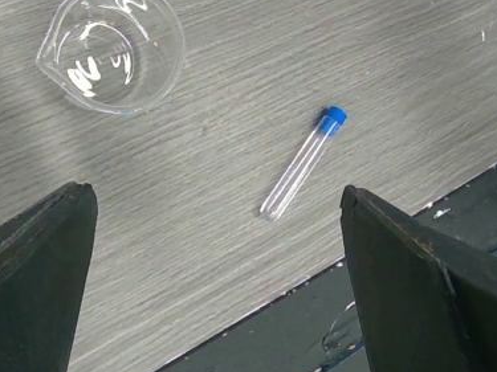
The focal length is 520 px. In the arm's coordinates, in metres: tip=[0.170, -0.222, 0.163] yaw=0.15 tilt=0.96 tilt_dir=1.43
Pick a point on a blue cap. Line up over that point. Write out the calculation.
Blue cap: pixel (335, 117)
Spot straight below the gripper: (116, 172)
Offset right in the picture ≈ 0.134 m
Offset up in the picture ≈ 0.033 m
Picture right, in the arm's axes = (cos(yaw), sin(yaw)) = (cos(0.15), sin(0.15)) = (0.989, 0.149)
Picture up, in the arm's axes = (-sin(yaw), cos(yaw)) = (-0.149, 0.989)
Move = offset right × picture right + offset up × picture up = 0.134 × (0.989, 0.149) + 0.033 × (-0.149, 0.989) = (0.128, 0.053) m
New position = tip + move = (0.170, -0.222) + (0.128, 0.053) = (0.298, -0.169) m
Distance to move = √(0.128² + 0.053²) = 0.139 m
Lined up before moving (within 0.02 m)? 0.139 ≥ 0.02, so no
